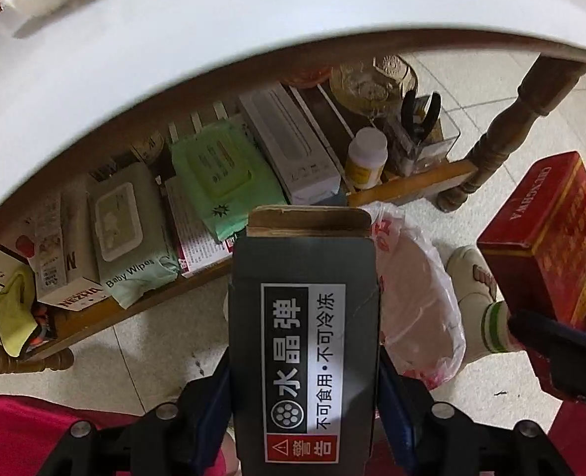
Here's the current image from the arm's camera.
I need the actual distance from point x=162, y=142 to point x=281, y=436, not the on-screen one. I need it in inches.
~17.1 in

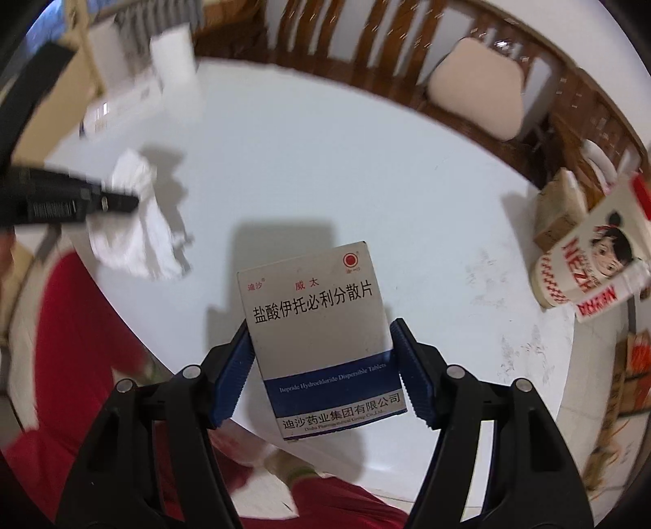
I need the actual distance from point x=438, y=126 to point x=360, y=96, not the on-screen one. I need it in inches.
~5.8 in

